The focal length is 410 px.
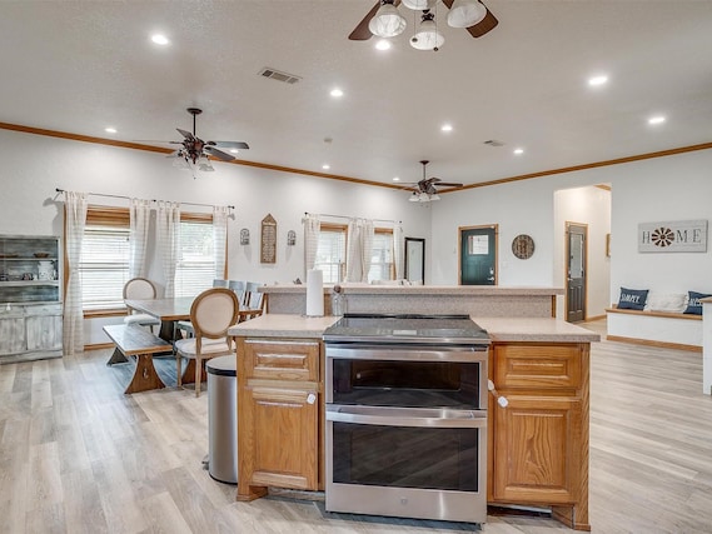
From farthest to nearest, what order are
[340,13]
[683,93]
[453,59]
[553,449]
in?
[683,93] > [453,59] > [340,13] > [553,449]

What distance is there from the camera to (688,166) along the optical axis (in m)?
5.92

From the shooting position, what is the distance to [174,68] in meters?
3.54

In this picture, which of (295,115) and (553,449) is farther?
(295,115)

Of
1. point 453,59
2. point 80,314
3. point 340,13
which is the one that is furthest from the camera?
point 80,314

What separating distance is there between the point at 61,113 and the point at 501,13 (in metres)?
4.69

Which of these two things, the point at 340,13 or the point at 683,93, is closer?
the point at 340,13

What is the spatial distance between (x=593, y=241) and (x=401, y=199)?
13.9 feet

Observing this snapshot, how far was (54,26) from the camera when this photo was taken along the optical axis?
2917 millimetres

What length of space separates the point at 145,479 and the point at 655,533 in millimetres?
2613

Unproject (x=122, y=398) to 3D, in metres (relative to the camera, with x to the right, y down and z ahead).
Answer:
(-2.13, 1.20, 3.69)

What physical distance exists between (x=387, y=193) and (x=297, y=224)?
2.38m

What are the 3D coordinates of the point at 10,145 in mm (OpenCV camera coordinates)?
(-4273, -1500, 4994)

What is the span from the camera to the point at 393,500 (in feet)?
6.32

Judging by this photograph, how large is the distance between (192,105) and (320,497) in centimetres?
407

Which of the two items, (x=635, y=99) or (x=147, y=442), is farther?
(x=635, y=99)

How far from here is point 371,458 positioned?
1.93m

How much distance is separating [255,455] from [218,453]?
14.0 inches

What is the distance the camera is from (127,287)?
215 inches

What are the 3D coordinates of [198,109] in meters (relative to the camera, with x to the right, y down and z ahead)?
(-1.75, -1.75, 4.49)

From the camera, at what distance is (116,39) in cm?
308

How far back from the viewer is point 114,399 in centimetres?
365

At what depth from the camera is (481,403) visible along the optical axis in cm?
184
